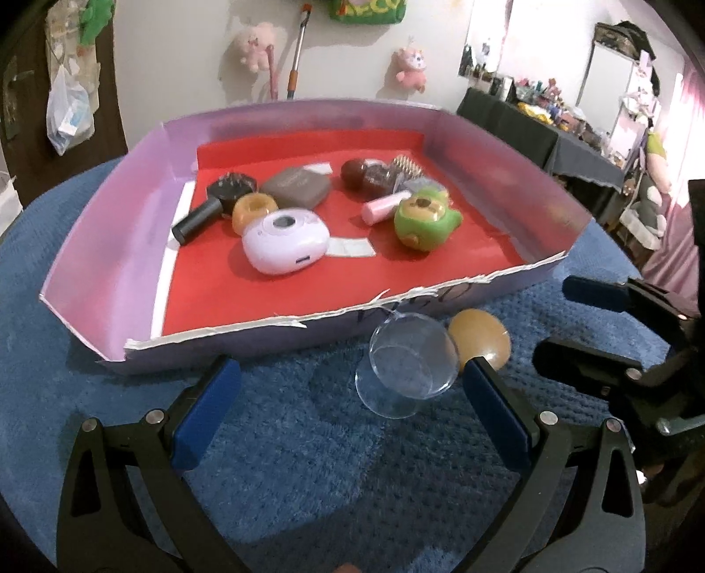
Q: Which is the closer of the two, the green figurine located at [425, 219] or the dark brown jar located at [355, 174]?
A: the green figurine
B: the dark brown jar
A: A: the green figurine
Q: How far does the black hairbrush located at [216, 205] lie from the point of view of this shot?
A: 18.1 cm
B: 36.1 cm
A: A: 18.1 cm
Q: Which one is less deep in the scene, the blue textured counter located at [309, 463] or the pink tube located at [381, 208]?
A: the blue textured counter
B: the pink tube
A: A: the blue textured counter
Q: Estimate the camera's range to the tan round disc located at [480, 337].
A: 12.8 cm
B: 8.8 cm
A: A: 12.8 cm
Q: So how far away from us is the grey rounded case located at [300, 187] in this picture?
A: 11.4 cm
B: 34.3 cm
C: 19.8 cm
A: C: 19.8 cm
Q: What is the distance between the camera and pixel [211, 422]?
A: 33.2 cm
B: 7.7 cm
C: 16.0 cm
A: B: 7.7 cm
